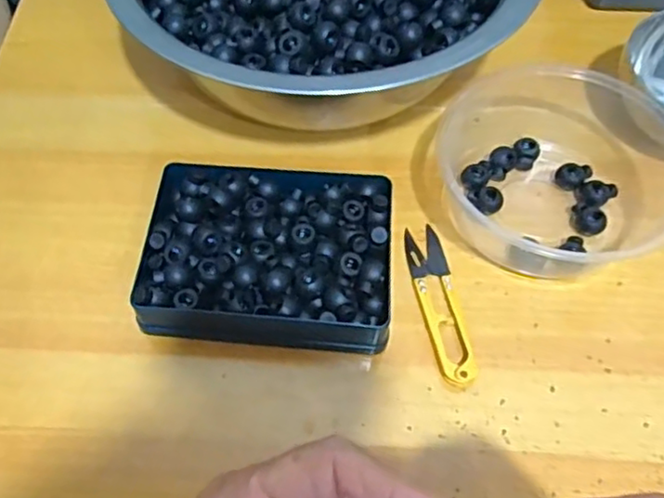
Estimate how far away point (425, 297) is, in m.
0.367
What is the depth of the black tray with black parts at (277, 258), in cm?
37.6
